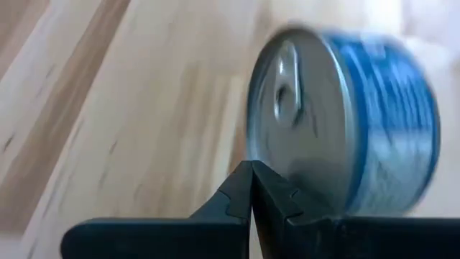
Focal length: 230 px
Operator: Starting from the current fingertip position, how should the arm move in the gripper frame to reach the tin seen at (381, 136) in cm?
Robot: right 3.3, up 3.1, back 3.4
